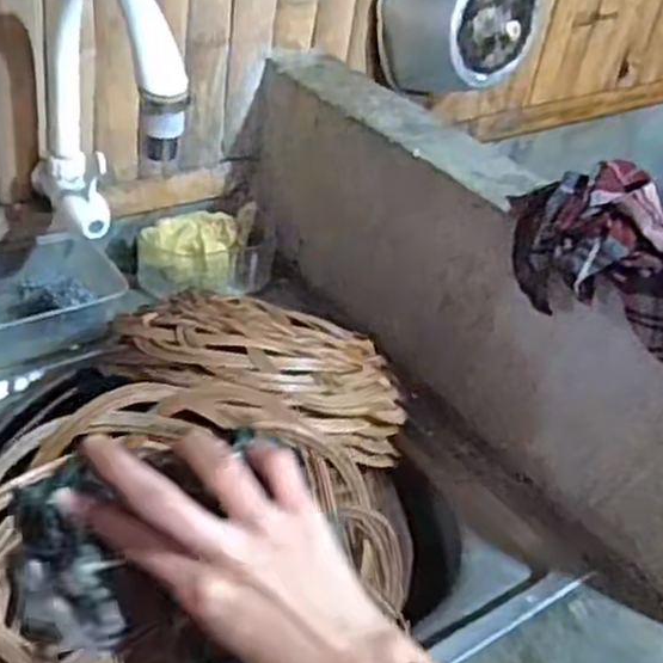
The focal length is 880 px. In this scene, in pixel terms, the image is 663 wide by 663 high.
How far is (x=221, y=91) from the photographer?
849 millimetres

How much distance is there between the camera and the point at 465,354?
2.404ft

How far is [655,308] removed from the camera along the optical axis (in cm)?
57.8

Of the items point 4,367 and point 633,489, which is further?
point 4,367

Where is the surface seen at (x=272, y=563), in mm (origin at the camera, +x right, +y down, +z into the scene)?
(-25, 98, 382)

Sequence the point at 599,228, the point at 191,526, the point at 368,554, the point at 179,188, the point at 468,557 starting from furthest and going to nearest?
1. the point at 179,188
2. the point at 468,557
3. the point at 599,228
4. the point at 368,554
5. the point at 191,526

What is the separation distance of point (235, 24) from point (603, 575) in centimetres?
57.0

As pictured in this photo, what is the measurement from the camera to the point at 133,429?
0.41m

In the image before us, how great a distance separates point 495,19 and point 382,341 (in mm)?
361

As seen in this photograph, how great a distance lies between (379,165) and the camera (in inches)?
29.99

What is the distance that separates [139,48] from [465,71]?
465 mm

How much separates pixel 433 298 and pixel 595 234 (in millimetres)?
179

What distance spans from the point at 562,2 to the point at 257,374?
75.8cm

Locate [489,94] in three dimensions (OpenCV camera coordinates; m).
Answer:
(0.199, -0.300, 1.114)

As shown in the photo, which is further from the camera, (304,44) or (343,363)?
(304,44)

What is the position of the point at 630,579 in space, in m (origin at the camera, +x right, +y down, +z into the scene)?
(0.214, 0.178, 0.663)

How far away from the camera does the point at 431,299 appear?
0.75 meters

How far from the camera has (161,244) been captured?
849 mm

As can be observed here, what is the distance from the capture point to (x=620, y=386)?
62.7 centimetres

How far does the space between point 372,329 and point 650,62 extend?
28.64 inches

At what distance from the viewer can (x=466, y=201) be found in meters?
0.70

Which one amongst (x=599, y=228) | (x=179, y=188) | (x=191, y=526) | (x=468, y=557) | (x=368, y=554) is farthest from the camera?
(x=179, y=188)

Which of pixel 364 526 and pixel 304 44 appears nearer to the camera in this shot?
pixel 364 526
